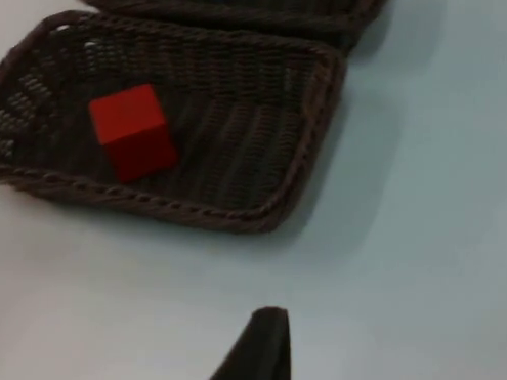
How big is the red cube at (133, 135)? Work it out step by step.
Actual size ≈ 6.8 cm
Edge pixels: (118, 93), (148, 174)
Size in pixels = √((148 − 118)² + (174 − 93)²) = 86 px
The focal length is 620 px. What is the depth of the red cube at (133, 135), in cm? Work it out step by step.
Depth = focal length × actual size ÷ size in pixels = 620 × 6.8 ÷ 86 = 49.0 cm
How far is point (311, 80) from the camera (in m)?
0.52
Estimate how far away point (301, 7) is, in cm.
63.3
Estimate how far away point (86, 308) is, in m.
0.45
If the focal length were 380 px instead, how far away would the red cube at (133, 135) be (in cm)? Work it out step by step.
Depth = focal length × actual size ÷ size in pixels = 380 × 6.8 ÷ 86 = 30.0 cm
